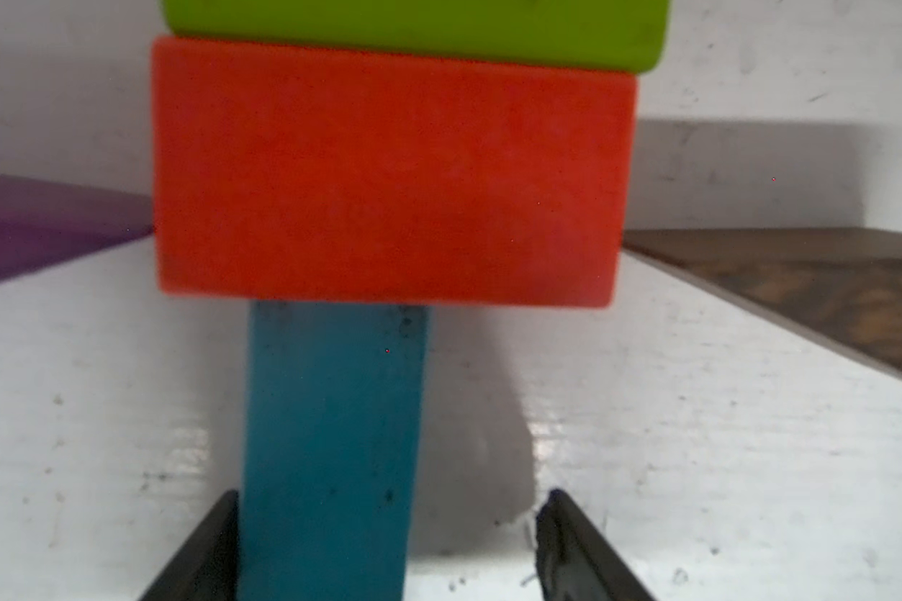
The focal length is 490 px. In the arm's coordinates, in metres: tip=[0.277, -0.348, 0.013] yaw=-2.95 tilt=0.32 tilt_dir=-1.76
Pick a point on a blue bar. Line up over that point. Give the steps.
Blue bar: pixel (329, 450)
Spot straight below the gripper: (392, 511)
Error right in the image ≈ -0.011 m
Error up in the image ≈ 0.020 m
Image right, in the arm's axes = (cos(yaw), sin(yaw)) = (cos(-2.95), sin(-2.95)) = (-0.982, -0.190)
Image up, in the arm's axes = (-sin(yaw), cos(yaw)) = (0.190, -0.982)
Move = error right × image right + error up × image up = -0.011 × (-0.982, -0.190) + 0.020 × (0.190, -0.982) = (0.015, -0.018) m
Goal = tip + move = (0.277, -0.348) + (0.015, -0.018) = (0.292, -0.366) m
Length of the move = √(0.015² + (-0.018)²) = 0.023 m
Lined up to begin with (within 0.02 m)? 0.023 ≥ 0.02, so no
